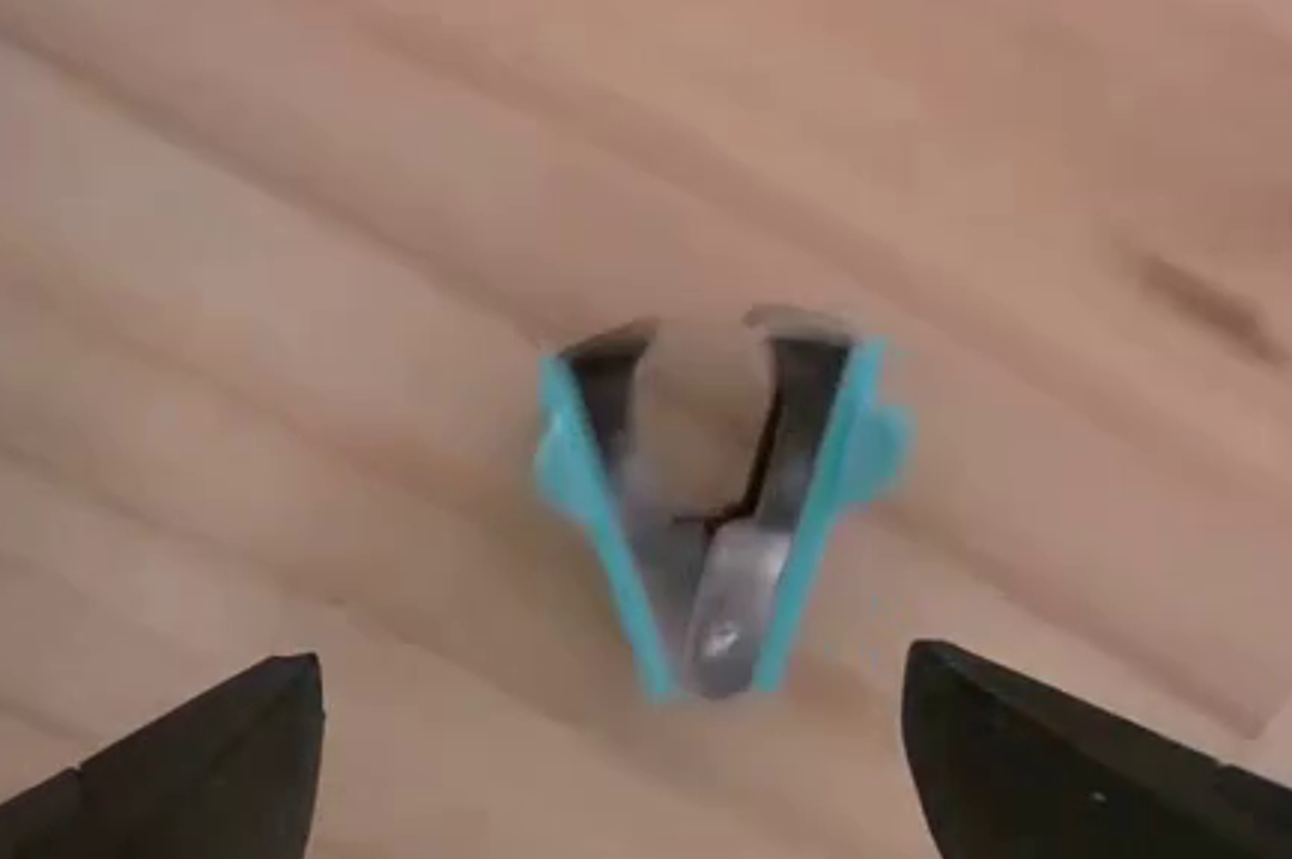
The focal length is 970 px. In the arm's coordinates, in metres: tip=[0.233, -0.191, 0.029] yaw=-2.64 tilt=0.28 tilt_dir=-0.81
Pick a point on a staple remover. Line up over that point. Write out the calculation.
Staple remover: at (723, 523)
Spot straight below the gripper: (617, 629)
Offset right in the picture ≈ 0.014 m
Offset up in the picture ≈ 0.016 m
Picture right, in the arm's axes = (cos(yaw), sin(yaw)) = (cos(-2.64), sin(-2.64)) = (-0.877, -0.481)
Picture up, in the arm's axes = (-sin(yaw), cos(yaw)) = (0.481, -0.877)
Move = offset right · picture right + offset up · picture up = 0.014 · (-0.877, -0.481) + 0.016 · (0.481, -0.877) = (-0.005, -0.021) m
Target = tip + move = (0.233, -0.191) + (-0.005, -0.021) = (0.228, -0.212) m
Distance to move = √((-0.005)² + (-0.021)²) = 0.022 m
Lined up to begin with (within 0.02 m)? 0.022 ≥ 0.02, so no
